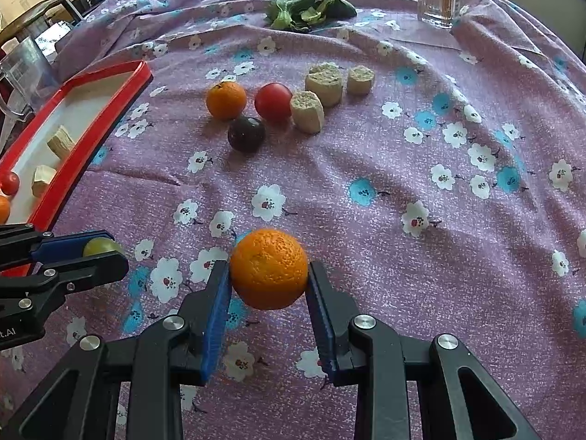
- Which of the green fruit near <98, 245> or the small red fruit near <272, 99> leaves more empty space between itself and the bottom of the image?
- the small red fruit
- If a waterline drawn on the image rose steadily from its bottom edge, which of the small red fruit near <272, 99> or the green fruit near <98, 245> would it reach last?
- the small red fruit
- In photo terms, if a rope tied to the red-rimmed white tray near <90, 103> is pulled leftwards, does the red-rimmed white tray near <90, 103> move away from the centre or toward the centre?
- away from the centre
